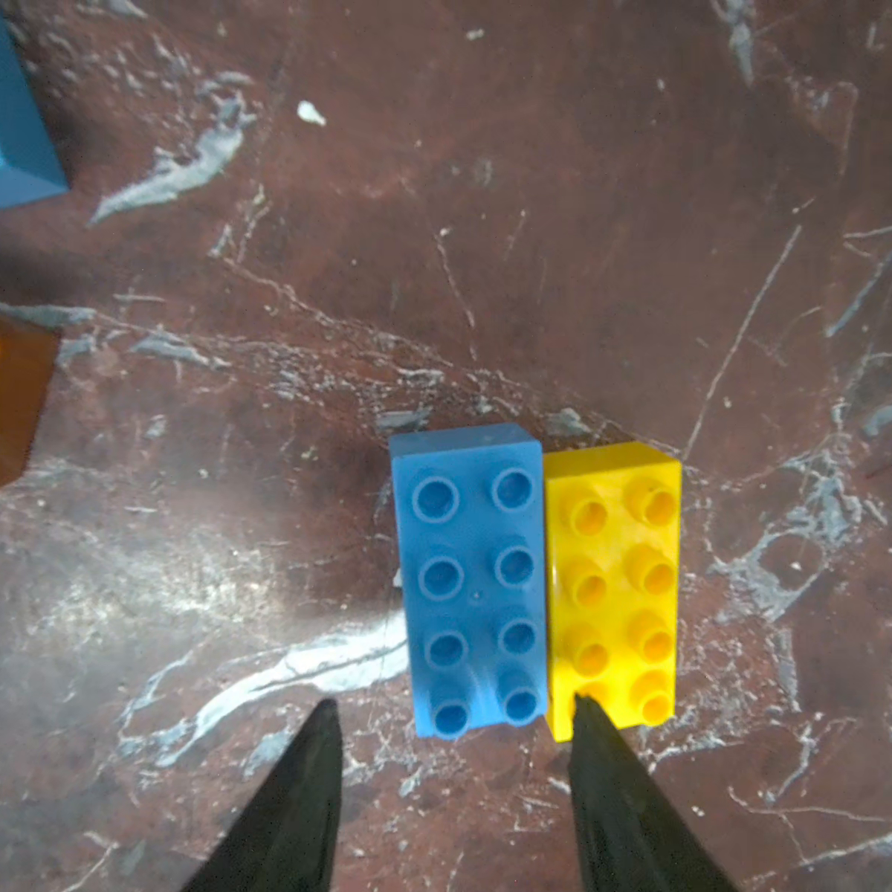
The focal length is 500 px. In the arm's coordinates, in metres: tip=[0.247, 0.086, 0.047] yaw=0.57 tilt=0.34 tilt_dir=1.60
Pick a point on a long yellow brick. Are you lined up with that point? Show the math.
Long yellow brick: pixel (613, 588)
Where the gripper would land: (445, 671)
Offset right in the picture ≈ 0.039 m
Offset up in the picture ≈ 0.014 m
Picture right, in the arm's axes = (cos(yaw), sin(yaw)) = (cos(0.57), sin(0.57)) = (0.842, 0.540)
Picture up, in the arm's axes = (-sin(yaw), cos(yaw)) = (-0.540, 0.842)
Move = offset right · picture right + offset up · picture up = 0.039 · (0.842, 0.540) + 0.014 · (-0.540, 0.842) = (0.025, 0.033) m
Target = tip + move = (0.247, 0.086) + (0.025, 0.033) = (0.272, 0.119) m
Distance to move = √(0.025² + 0.033²) = 0.041 m
Lined up (within 0.02 m)? 0.041 ≥ 0.02, so no
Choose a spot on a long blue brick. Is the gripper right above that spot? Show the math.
Long blue brick: pixel (476, 579)
Where the gripper would land: (445, 671)
Offset right in the picture ≈ 0.006 m
Offset up in the picture ≈ 0.019 m
Picture right, in the arm's axes = (cos(yaw), sin(yaw)) = (cos(0.57), sin(0.57)) = (0.842, 0.540)
Picture up, in the arm's axes = (-sin(yaw), cos(yaw)) = (-0.540, 0.842)
Move = offset right · picture right + offset up · picture up = 0.006 · (0.842, 0.540) + 0.019 · (-0.540, 0.842) = (-0.005, 0.019) m
Target = tip + move = (0.247, 0.086) + (-0.005, 0.019) = (0.242, 0.105) m
Distance to move = √((-0.005)² + 0.019²) = 0.01965 m
Lined up (within 0.02 m)? 0.01965 < 0.02, so yes
